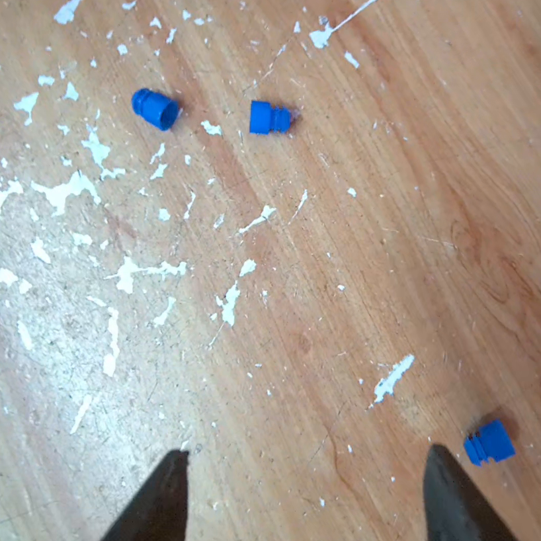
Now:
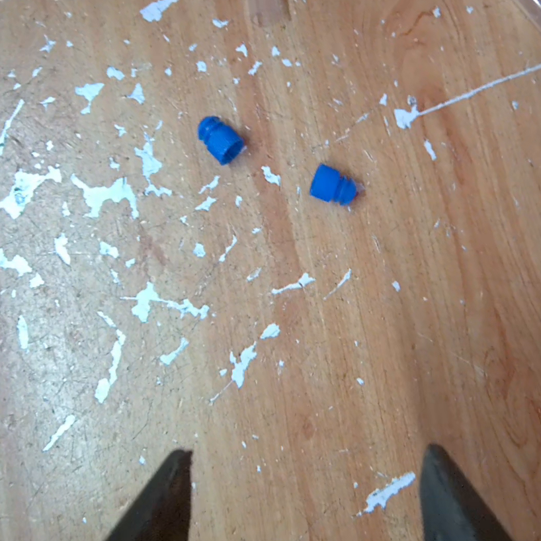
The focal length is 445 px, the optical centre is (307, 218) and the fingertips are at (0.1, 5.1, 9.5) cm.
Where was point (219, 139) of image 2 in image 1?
[152, 106]
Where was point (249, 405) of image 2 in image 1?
[245, 339]
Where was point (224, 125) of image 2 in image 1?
[154, 94]
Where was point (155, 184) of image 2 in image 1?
[108, 168]
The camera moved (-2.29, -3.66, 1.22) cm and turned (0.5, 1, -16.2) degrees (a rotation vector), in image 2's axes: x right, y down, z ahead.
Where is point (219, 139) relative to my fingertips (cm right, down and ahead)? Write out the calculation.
Same point in image 1: (152, 106)
Lens distortion: small
With the camera's turn undone = (152, 106) rotated by (-0.5, -1, 16.2) degrees = (181, 69)
Disparity in y = 69 - 139 = -70 px
Pixels from centre = 69 - 218 = -149 px
Depth = (focal length * move down - pixels from centre * move ahead) / disparity = (445 * (-3.66) - (-149) * 1.22) / (-70) = (-1628.7 - (-181.78)) / (-70) = -1446.92 / (-70) = 20.7 cm
Right of the camera ≈ -4.1 cm
Down from the camera ≈ -3.4 cm
Offset = (right, down, depth) - fingertips = (-4.1, -3.4, 20.7) - (0.1, 5.1, 9.5) = (-4.2, -8.5, 11.2) cm
Between the fingers? no
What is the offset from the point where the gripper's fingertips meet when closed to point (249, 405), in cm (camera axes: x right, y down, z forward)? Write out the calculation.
Same point in image 1: (245, 339)
Lens distortion: small
With the camera's turn undone = (245, 339) rotated by (-0.5, -1, 16.2) degrees = (205, 320)
Disparity in y = 320 - 405 = -85 px
Pixels from centre = 320 - 218 = 102 px
Depth = (focal length * move down - pixels from centre * move ahead) / disparity = (445 * (-3.66) - 102 * 1.22) / (-85) = (-1628.7 - 124.44) / (-85) = -1753.14 / (-85) = 20.6 cm
Right of the camera ≈ -2.7 cm
Down from the camera ≈ 8.1 cm
Offset = (right, down, depth) - fingertips = (-2.7, 8.1, 20.6) - (0.1, 5.1, 9.5) = (-2.8, 3.0, 11.1) cm
Between the fingers? no
